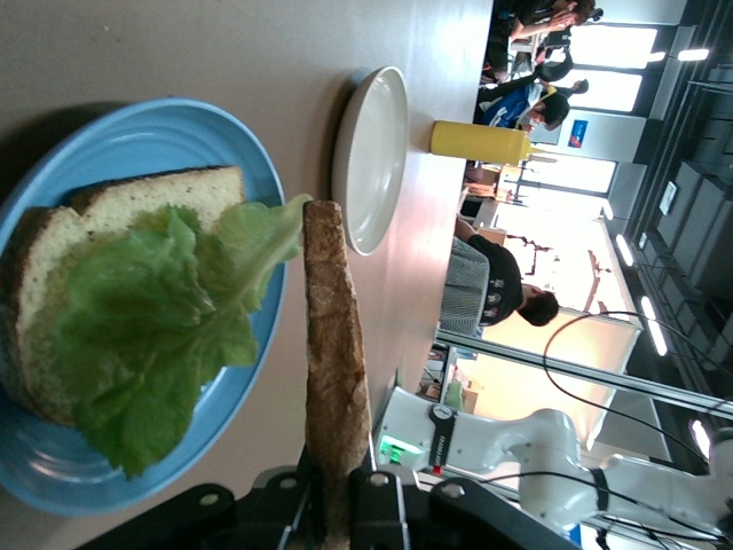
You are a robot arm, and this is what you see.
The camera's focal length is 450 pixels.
Relative to the camera, the spot at pixel <275, 289> sits at a depth of 0.327 m.
Relative to the camera, the spot at pixel <175, 215> sits at a depth of 0.211 m.
Relative to the camera, the spot at pixel <428, 304> sits at a depth of 1.335 m.
Relative to the camera, the spot at pixel <23, 46> sits at a depth of 0.157 m.
Relative to the camera, the spot at pixel <494, 500> sits at a depth of 0.108 m.
Relative to the camera, the spot at pixel <276, 107> sits at a depth of 0.319 m.
A string stretched from the spot at pixel <425, 408> to the spot at pixel <275, 289> would measure 0.709 m.
